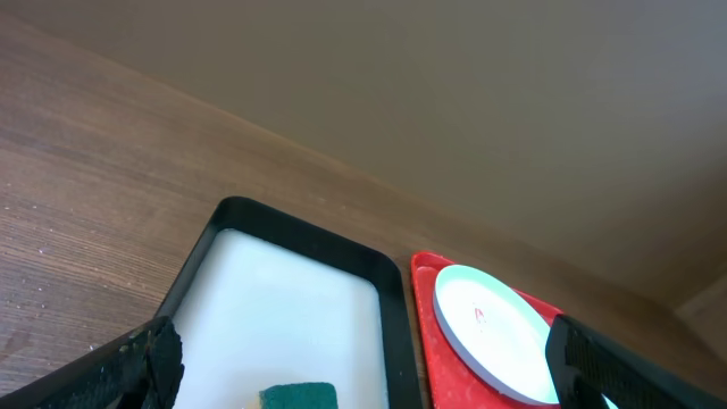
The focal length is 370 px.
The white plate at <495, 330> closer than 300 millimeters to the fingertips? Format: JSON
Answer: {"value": false}
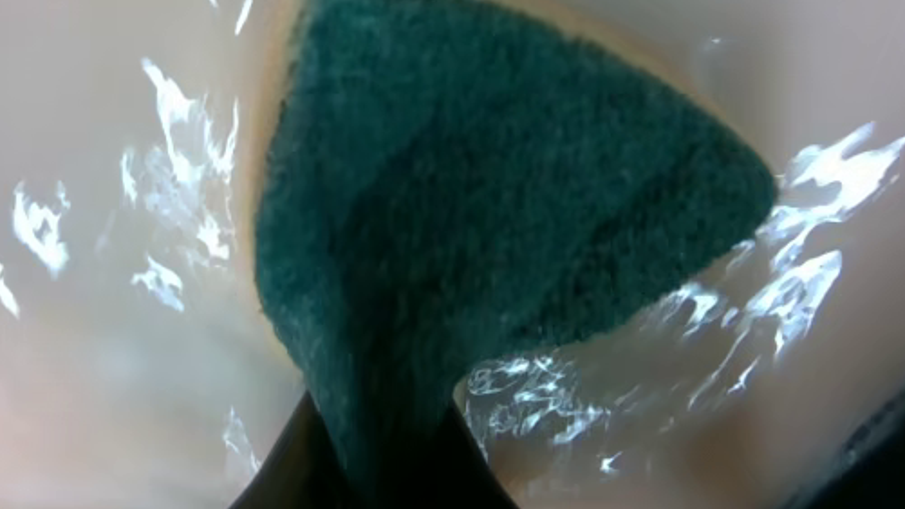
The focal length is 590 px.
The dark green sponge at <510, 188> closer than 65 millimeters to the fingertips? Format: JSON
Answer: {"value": true}
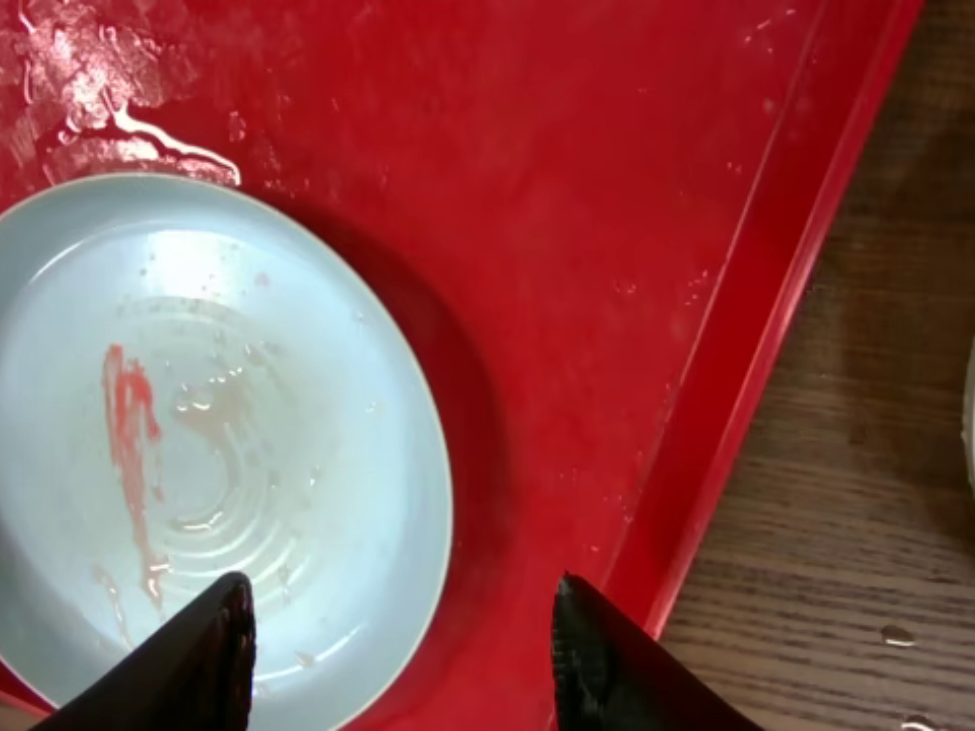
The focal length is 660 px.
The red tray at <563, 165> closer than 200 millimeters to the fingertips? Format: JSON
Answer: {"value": true}
